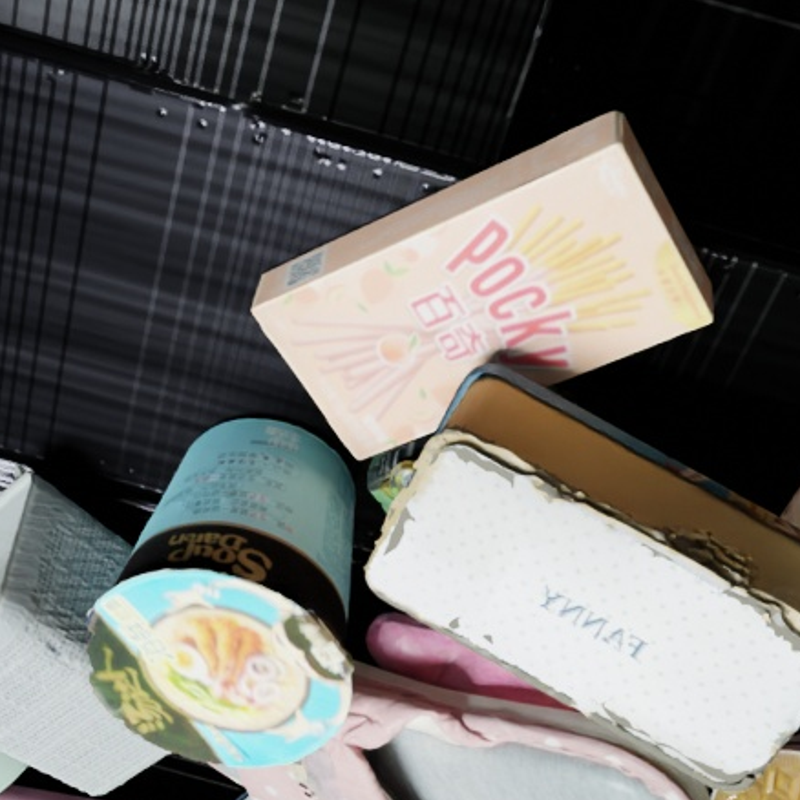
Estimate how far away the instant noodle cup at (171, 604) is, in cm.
70.0
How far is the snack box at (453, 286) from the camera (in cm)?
64.3
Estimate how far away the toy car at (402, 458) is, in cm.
68.4
